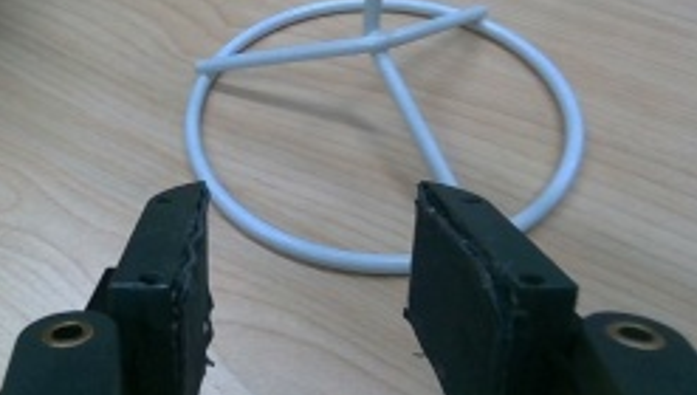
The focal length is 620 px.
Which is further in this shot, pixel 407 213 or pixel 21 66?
pixel 21 66

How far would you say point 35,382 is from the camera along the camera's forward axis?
0.057 metres

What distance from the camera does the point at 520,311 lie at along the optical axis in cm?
7.4

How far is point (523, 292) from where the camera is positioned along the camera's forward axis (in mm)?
74

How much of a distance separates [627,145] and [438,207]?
14.1 centimetres

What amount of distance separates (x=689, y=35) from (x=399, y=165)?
0.133 metres

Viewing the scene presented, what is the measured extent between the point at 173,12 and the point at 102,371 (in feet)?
0.755

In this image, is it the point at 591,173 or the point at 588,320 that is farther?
the point at 591,173

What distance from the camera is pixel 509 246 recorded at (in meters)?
0.083

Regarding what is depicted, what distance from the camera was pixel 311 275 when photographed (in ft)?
0.583

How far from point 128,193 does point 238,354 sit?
0.070 metres

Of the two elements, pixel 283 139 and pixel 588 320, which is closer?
pixel 588 320

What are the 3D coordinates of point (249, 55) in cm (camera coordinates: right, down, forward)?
(-3.7, -5.2, 22.2)

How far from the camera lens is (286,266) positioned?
179mm

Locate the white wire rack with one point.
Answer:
(410,111)

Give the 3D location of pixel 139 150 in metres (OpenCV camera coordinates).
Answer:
(-0.073, -0.016, 0.207)

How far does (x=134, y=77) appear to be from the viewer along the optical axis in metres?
0.232

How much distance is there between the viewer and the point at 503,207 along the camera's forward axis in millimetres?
197
